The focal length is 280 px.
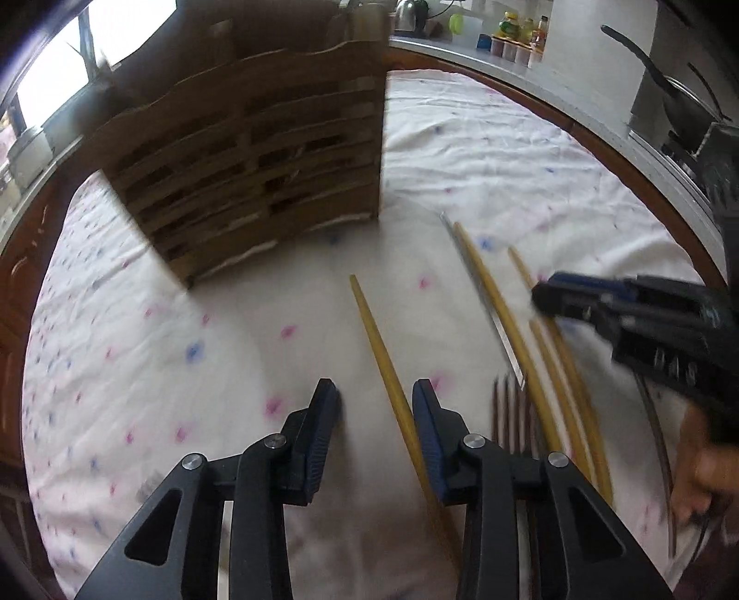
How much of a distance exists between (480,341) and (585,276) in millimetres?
75

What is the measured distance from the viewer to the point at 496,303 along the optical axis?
5.56 inches

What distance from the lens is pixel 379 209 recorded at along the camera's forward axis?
0.172 m

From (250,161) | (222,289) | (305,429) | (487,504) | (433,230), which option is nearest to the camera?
(487,504)

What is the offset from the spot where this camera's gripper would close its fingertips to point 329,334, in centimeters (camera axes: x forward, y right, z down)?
(0.2, -2.1, -2.6)

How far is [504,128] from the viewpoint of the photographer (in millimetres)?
263

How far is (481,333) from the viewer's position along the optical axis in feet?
0.438

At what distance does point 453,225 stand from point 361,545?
180 millimetres

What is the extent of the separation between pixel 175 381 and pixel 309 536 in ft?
0.323

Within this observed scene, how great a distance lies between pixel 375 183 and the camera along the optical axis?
0.509 ft

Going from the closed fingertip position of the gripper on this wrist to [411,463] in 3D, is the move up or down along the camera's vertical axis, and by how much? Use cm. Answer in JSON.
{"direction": "down", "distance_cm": 2.6}

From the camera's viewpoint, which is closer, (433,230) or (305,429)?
(305,429)

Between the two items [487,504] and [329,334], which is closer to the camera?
[487,504]

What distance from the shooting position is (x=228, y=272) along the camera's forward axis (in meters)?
0.149

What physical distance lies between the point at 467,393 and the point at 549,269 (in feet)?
0.337

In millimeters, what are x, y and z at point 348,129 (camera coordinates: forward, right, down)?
(117, -13, -91)

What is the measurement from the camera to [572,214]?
0.186 metres

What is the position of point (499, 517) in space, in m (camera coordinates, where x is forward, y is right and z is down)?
(0.046, 0.027, 0.044)

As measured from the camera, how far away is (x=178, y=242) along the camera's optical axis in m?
0.120

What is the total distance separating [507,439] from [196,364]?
0.153 metres

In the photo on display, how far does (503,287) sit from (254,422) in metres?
0.144

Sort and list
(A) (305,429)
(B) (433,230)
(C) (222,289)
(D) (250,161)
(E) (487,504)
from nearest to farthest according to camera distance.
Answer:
(E) (487,504) < (A) (305,429) < (D) (250,161) < (C) (222,289) < (B) (433,230)

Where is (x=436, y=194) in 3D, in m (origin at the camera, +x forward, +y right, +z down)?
(0.186, 0.045, -0.086)

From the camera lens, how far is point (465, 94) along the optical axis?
323mm

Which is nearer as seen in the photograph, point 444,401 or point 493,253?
point 444,401

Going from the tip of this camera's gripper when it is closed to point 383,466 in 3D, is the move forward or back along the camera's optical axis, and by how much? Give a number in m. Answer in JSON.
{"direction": "back", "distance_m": 0.027}

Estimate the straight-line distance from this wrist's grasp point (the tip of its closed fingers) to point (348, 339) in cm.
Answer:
2.7
